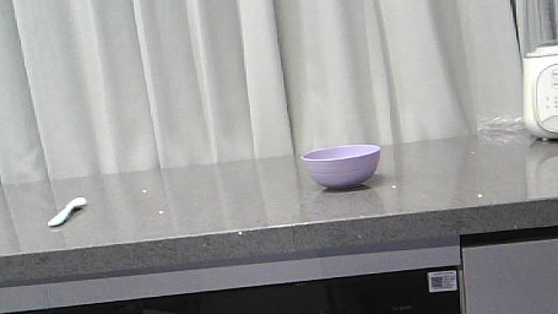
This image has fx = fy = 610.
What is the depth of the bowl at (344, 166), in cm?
100.3
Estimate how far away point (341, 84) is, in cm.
141.3
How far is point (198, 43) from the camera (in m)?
1.395
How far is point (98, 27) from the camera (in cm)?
137.2
